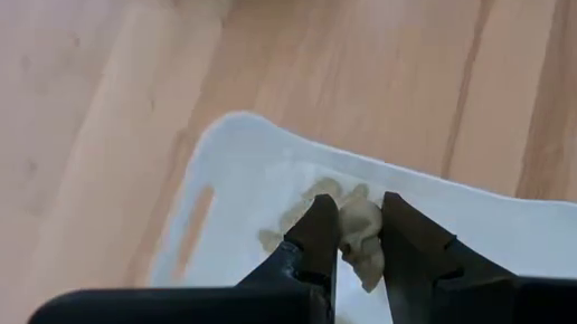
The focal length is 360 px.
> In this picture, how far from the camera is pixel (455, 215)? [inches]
It's 8.6 inches away.
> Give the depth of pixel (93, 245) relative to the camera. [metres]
Roughly 0.289 metres from the viewpoint.
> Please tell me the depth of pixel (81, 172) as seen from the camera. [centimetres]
It's about 30.4 centimetres away.
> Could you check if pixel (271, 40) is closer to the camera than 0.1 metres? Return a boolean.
False
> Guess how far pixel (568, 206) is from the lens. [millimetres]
It's 200 millimetres away.
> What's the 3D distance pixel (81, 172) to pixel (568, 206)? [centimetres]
Around 34.8 centimetres.
